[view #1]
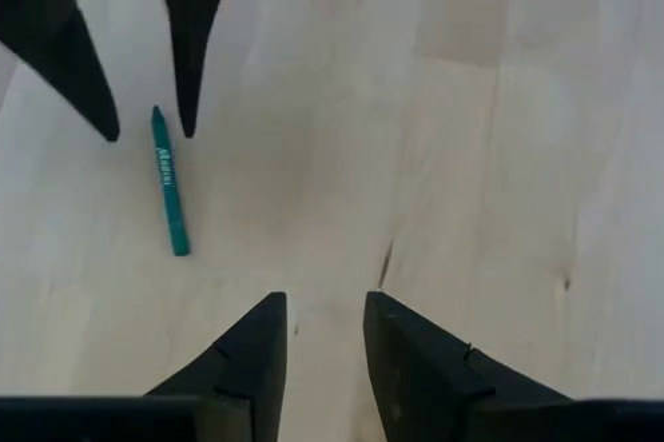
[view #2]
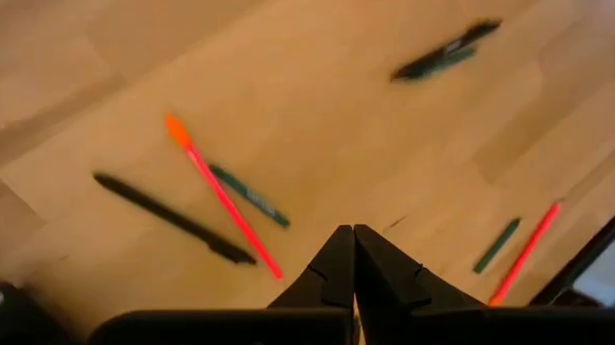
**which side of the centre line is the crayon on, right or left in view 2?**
right

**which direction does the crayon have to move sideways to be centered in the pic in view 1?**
right

